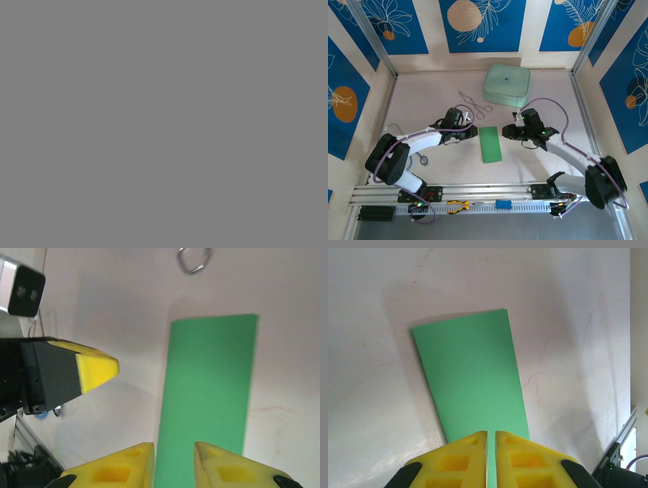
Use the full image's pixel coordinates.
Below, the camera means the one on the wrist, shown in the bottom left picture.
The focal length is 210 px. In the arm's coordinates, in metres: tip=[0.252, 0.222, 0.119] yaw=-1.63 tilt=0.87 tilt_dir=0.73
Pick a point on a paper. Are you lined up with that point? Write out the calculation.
Paper: at (213, 388)
Going straight down, the gripper lands at: (258, 427)
Offset right in the image ≈ -0.042 m
Offset up in the image ≈ 0.036 m
Image right, in the arm's axes = (cos(yaw), sin(yaw)) = (cos(-1.63), sin(-1.63)) = (-0.059, -0.998)
Image up, in the arm's axes = (-sin(yaw), cos(yaw)) = (0.998, -0.059)
Move = offset right × image right + offset up × image up = -0.042 × (-0.059, -0.998) + 0.036 × (0.998, -0.059) = (0.038, 0.040) m
Target = tip + move = (0.252, 0.222) + (0.038, 0.040) = (0.290, 0.262) m
Distance to move = √(0.038² + 0.040²) = 0.055 m
Lined up (within 0.02 m)? 0.055 ≥ 0.02, so no
